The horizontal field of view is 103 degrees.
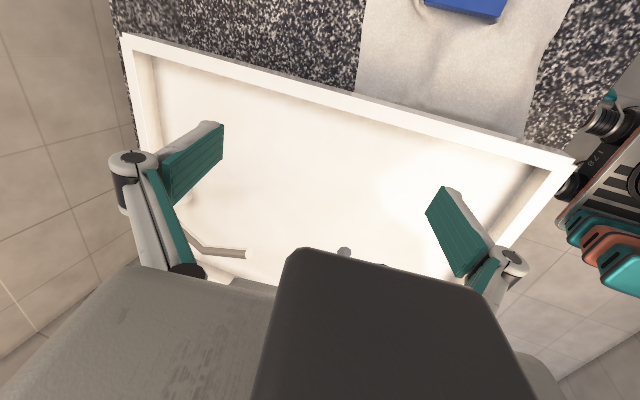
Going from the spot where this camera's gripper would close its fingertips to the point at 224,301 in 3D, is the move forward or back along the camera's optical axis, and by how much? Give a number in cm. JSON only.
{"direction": "back", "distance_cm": 12.2}

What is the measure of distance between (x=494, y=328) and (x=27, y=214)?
1507mm

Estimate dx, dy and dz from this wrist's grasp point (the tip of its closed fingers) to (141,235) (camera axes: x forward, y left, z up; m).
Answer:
(-0.086, 0.067, -0.031)

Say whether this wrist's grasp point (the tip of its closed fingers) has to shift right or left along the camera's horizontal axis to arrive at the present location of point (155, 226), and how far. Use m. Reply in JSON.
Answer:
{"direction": "left", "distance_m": 0.063}

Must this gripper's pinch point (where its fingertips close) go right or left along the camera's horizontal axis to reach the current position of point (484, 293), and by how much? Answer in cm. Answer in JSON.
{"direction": "right", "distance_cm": 5.4}

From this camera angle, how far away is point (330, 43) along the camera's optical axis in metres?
0.583

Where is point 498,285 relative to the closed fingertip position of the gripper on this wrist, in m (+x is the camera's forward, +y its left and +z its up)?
(-0.060, -0.070, -0.056)

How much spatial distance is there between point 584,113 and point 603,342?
2143 mm

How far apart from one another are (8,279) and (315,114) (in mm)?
1383

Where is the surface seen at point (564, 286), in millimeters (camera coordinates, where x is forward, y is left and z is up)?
(1605, -1533, -542)

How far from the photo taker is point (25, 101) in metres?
0.883

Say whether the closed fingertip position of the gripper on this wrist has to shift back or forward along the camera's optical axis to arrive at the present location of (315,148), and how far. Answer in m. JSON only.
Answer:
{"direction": "forward", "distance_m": 0.438}

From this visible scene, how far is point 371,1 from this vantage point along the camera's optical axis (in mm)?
522

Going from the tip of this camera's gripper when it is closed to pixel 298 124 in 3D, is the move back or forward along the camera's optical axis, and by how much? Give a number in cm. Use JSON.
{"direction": "forward", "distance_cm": 42.2}

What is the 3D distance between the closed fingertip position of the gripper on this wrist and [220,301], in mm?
131

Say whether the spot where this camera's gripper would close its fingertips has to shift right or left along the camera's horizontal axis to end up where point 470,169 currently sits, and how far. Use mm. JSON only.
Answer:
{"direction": "right", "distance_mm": 305}

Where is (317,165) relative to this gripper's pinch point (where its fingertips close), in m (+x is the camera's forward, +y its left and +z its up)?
(0.459, 0.014, 0.066)

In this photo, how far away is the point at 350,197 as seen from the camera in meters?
0.647

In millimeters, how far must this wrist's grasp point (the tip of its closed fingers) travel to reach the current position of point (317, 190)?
494

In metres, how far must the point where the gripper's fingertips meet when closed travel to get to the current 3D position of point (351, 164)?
0.441
